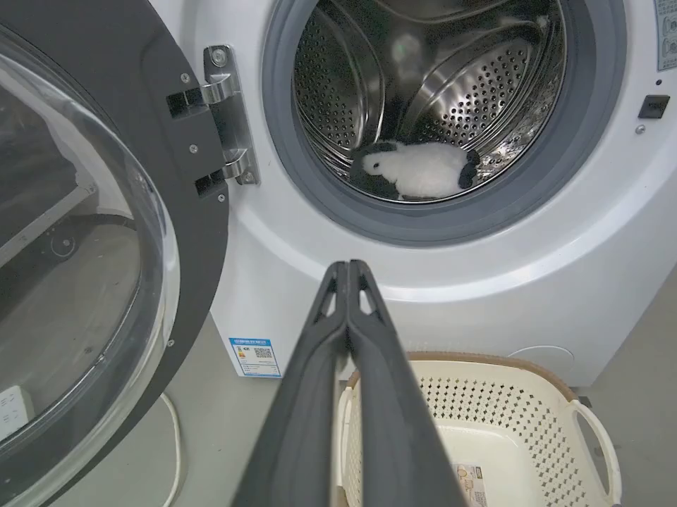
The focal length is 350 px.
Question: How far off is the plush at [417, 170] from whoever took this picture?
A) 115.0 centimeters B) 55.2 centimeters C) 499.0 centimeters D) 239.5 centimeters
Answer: B

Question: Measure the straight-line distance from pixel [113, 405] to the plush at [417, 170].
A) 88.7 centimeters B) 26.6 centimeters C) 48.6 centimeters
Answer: C

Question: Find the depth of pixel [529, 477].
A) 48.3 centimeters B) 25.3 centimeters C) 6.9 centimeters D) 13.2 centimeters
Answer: A

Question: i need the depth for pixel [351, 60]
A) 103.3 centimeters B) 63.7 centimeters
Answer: B

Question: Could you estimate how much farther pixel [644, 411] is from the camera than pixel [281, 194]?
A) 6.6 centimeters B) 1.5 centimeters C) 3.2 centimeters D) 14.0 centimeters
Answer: D

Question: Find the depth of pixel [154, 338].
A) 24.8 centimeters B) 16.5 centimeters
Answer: A

